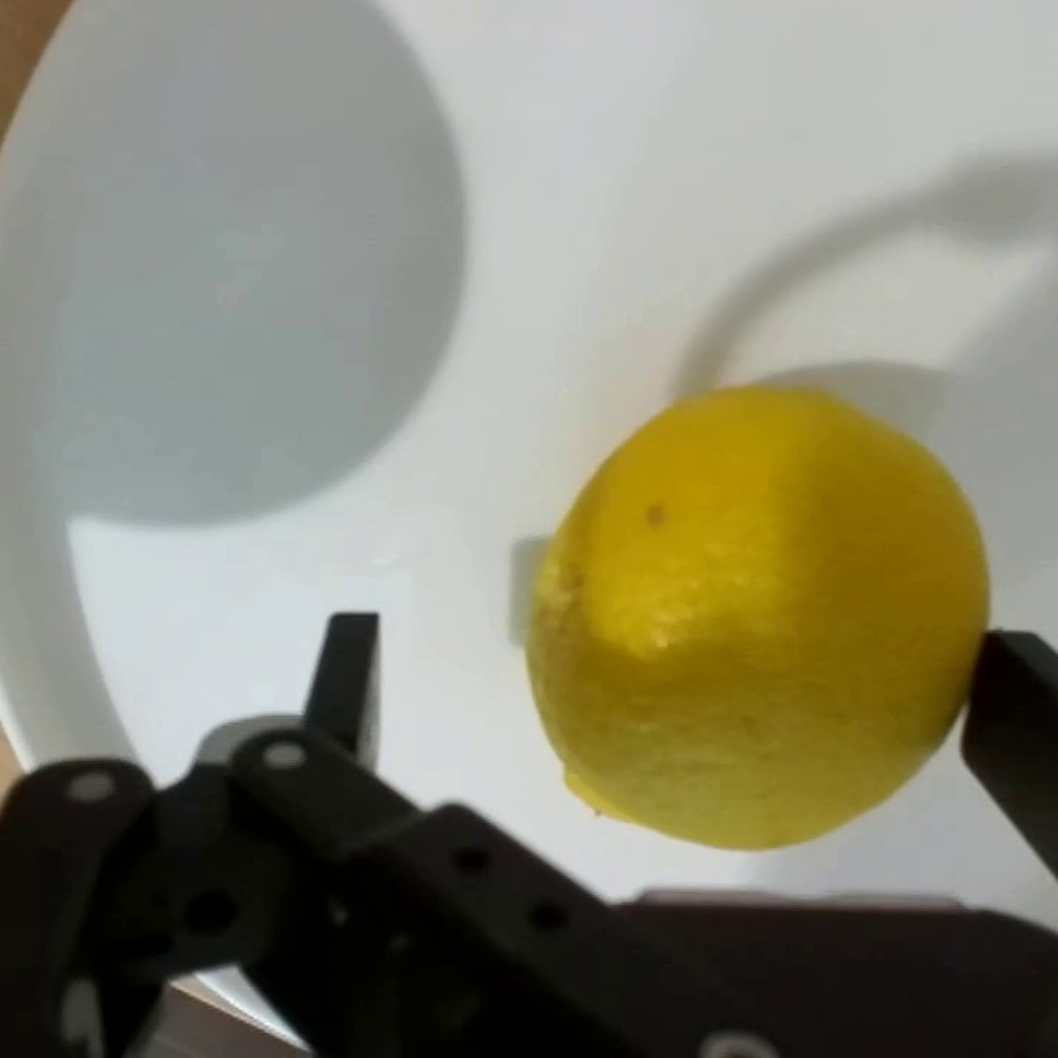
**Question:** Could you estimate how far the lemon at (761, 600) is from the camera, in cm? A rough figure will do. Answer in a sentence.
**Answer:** The distance from the camera to the lemon at (761, 600) is 15 centimeters.

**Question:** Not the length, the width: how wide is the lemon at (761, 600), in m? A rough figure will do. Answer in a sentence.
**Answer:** Measured across, the lemon at (761, 600) comes to 0.06 meters.

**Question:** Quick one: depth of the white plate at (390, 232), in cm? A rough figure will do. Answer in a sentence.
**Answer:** The distance between the lens and the white plate at (390, 232) is 17 centimeters.

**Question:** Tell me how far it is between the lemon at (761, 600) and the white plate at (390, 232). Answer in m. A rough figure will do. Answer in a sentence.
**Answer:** Between the lemon at (761, 600) and the white plate at (390, 232), the distance is 0.08 meters.

